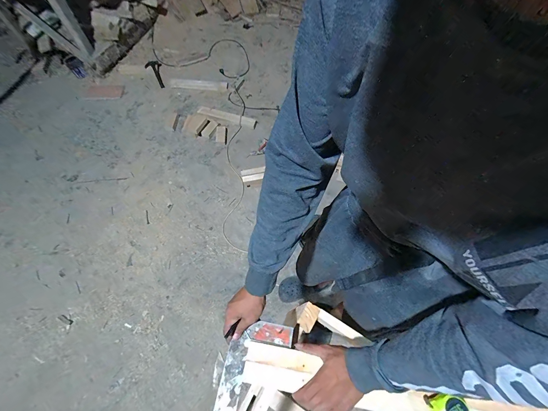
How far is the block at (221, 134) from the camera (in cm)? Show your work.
Opposite edges: (221, 125), (220, 143)
True span ≈ 12.4 cm
Apparent span = sqrt((221 - 220)^2 + (143 - 125)^2) = 18 px
Focal length ≈ 250 px
Depth = focal length * true span / apparent span = 250 * 12.4 / 18 = 172.2 cm
